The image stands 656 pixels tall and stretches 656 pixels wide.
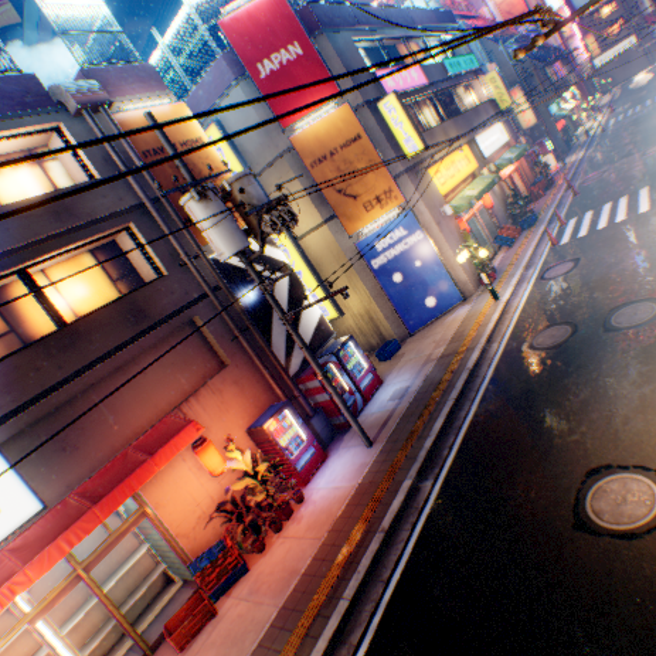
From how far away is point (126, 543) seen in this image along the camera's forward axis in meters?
12.1

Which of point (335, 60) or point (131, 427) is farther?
point (335, 60)

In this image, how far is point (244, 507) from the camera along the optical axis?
11.5 meters

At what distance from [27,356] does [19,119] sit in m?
5.82

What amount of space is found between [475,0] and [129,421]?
6321 centimetres

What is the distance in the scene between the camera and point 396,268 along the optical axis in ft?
58.1

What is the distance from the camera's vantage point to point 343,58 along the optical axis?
16609mm

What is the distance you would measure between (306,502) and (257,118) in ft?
43.5

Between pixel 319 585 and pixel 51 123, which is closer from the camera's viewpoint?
pixel 319 585

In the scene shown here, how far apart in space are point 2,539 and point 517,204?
25730 millimetres

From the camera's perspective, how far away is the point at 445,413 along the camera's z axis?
11.6 meters

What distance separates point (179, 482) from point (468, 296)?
12.7m

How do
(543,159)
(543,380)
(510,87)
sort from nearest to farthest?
(543,380) < (543,159) < (510,87)

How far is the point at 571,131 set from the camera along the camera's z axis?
43245 millimetres

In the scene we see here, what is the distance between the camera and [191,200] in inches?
389

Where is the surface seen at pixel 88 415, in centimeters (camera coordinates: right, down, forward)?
(-532, 191, 1077)

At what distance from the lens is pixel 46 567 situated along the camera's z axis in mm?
8612

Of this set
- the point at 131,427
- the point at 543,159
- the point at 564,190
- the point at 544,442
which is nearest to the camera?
the point at 544,442

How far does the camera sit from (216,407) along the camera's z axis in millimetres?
12511

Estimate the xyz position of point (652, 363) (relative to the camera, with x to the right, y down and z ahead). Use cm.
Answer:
(656, 69, 879)

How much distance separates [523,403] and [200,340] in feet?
28.2

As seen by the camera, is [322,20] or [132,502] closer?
[132,502]

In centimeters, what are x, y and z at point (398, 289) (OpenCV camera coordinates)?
(289, -159, 1785)
